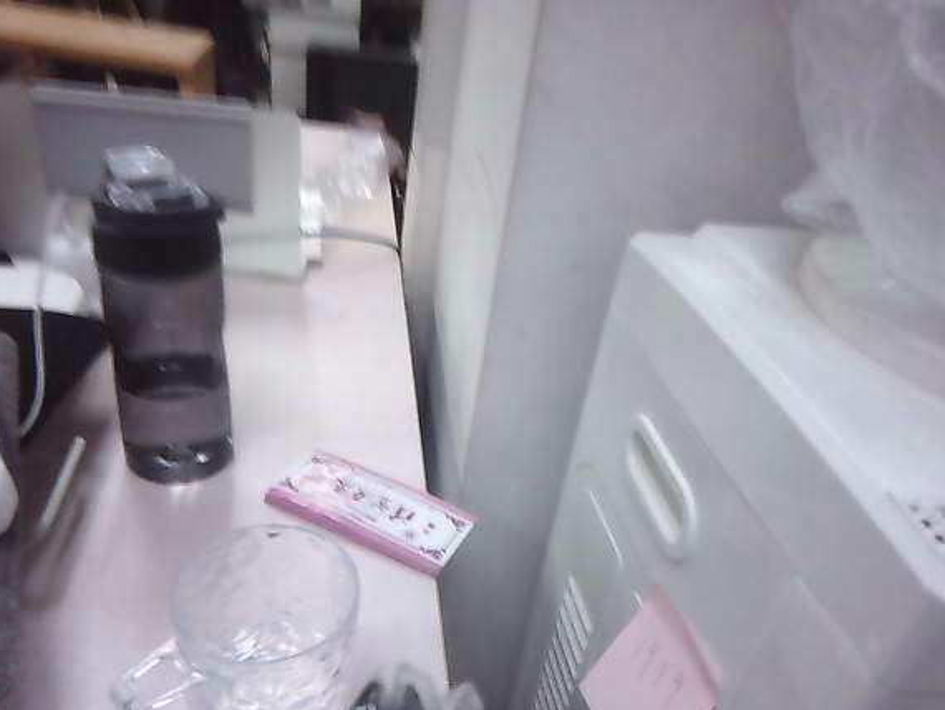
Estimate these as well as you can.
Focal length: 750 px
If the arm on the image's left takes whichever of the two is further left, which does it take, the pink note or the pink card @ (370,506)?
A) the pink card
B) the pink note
A
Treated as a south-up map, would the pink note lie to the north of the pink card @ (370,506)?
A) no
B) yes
B
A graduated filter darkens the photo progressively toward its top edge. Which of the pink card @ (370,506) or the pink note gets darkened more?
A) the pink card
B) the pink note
A
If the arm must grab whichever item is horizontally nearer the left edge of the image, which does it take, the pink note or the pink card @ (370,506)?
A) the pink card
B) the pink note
A
